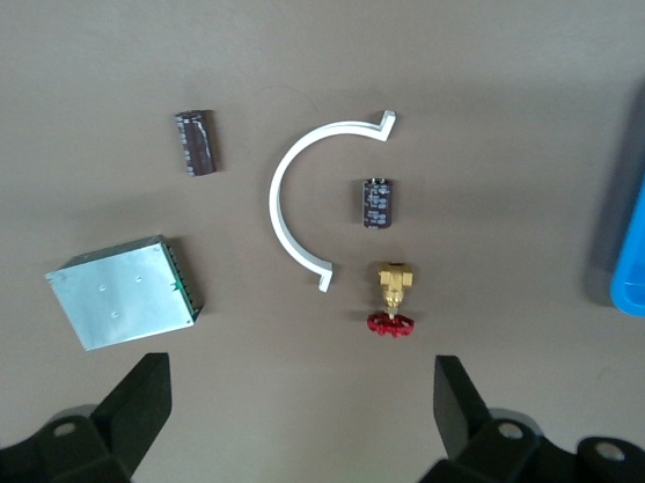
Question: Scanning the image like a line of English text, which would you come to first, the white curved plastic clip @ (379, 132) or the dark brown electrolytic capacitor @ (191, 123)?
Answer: The dark brown electrolytic capacitor

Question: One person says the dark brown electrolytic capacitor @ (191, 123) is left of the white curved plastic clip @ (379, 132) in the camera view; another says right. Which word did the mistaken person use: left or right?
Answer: Right

